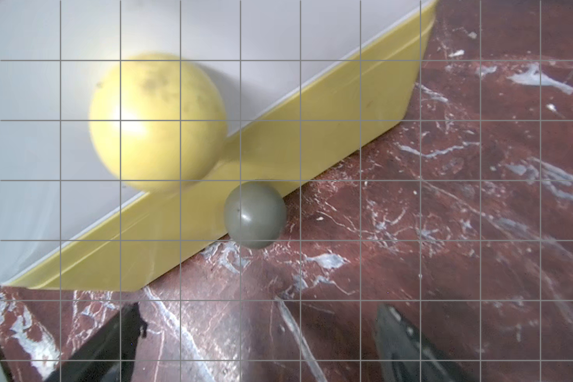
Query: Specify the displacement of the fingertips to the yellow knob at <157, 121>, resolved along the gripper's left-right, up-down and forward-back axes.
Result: 1.8 cm to the left / 7.4 cm up / 1.7 cm back.
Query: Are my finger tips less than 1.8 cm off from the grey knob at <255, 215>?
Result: No.
